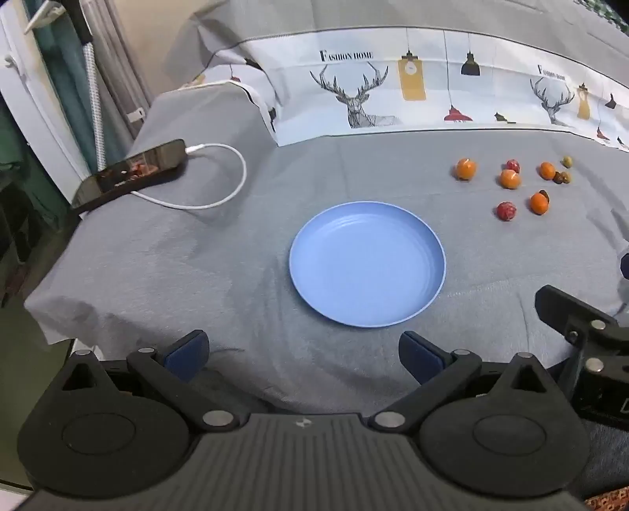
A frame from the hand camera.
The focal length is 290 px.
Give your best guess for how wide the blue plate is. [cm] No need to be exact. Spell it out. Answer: Twenty centimetres
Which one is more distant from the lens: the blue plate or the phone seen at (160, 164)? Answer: The blue plate
